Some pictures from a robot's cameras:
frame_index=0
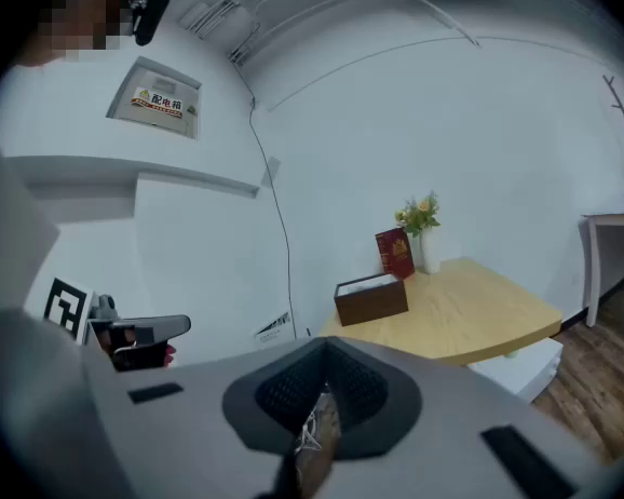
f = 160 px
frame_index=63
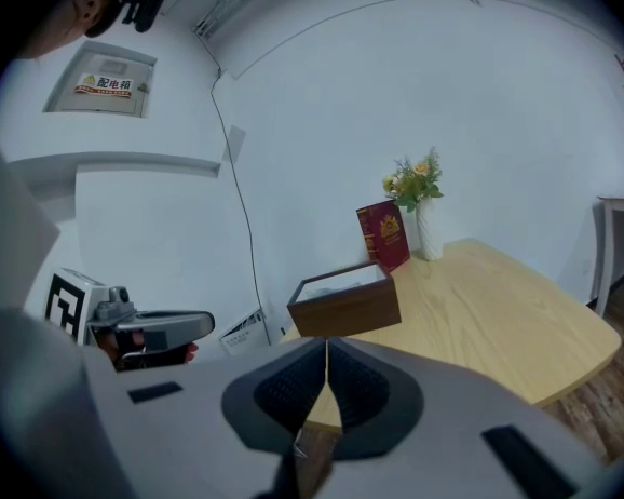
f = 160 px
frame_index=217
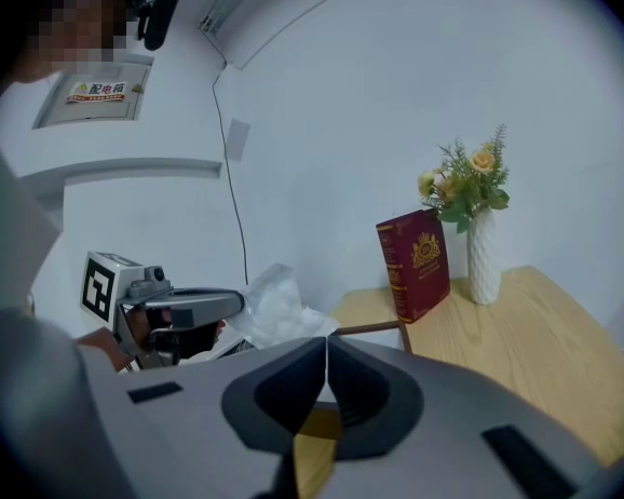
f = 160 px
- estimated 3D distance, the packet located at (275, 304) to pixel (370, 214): 0.41 meters
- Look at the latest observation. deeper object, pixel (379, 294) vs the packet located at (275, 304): Pixel (379, 294)
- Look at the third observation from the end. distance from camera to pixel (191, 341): 0.50 meters
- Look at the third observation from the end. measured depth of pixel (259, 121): 1.07 meters
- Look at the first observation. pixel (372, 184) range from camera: 0.80 meters
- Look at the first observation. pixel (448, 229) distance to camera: 0.64 meters
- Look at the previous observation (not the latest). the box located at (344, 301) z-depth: 0.27 meters
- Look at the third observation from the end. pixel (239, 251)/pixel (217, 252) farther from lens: Pixel (239, 251)
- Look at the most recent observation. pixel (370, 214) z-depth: 0.48 meters
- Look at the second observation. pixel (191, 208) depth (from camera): 0.66 meters
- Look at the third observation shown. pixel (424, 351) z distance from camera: 0.21 meters
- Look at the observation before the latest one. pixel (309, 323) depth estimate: 0.30 meters
